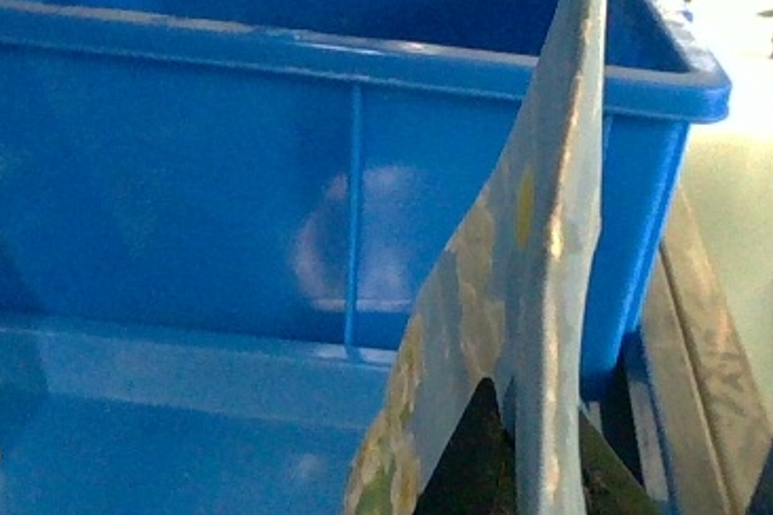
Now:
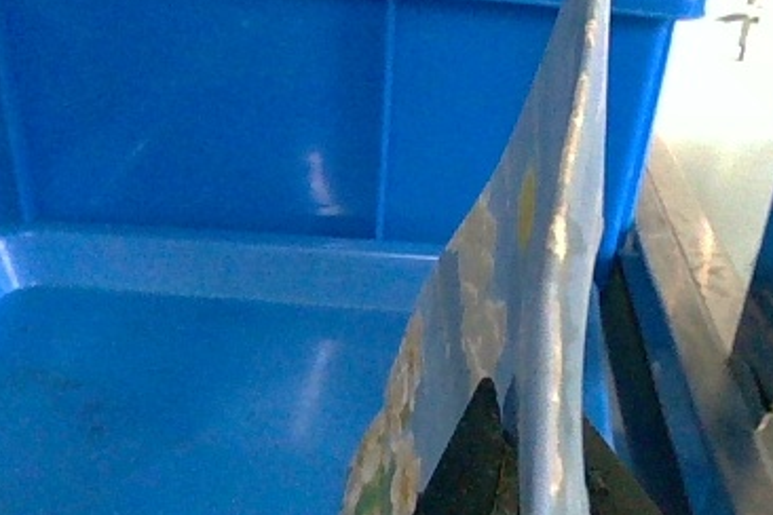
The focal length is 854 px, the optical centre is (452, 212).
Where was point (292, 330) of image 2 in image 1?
[244, 452]
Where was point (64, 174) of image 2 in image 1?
out of view
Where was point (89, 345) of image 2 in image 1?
[13, 469]
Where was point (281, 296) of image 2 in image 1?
[237, 406]
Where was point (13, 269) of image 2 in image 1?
out of view
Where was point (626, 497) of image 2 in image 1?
on the gripper
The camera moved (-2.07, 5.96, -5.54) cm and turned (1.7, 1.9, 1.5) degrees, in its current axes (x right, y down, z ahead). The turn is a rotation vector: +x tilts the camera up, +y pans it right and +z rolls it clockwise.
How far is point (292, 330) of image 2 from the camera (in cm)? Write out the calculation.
Same point in image 1: (244, 452)
Lens distortion: small
With the camera's turn undone = (244, 452) rotated by (-1.7, -1.9, -1.5) degrees = (219, 488)
Shift in y = 488 - 330 = 158 px
Pixels from centre = 488 - 212 = 276 px
Depth = (focal length * move down - pixels from centre * move ahead) / shift = (854 * 5.96 - 276 * (-5.54)) / 158 = (5089.84 - (-1529.04)) / 158 = 6618.88 / 158 = 41.9 cm
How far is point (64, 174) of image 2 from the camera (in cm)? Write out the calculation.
Same point in image 1: out of view, so can't triangulate
Depth: about 43.0 cm
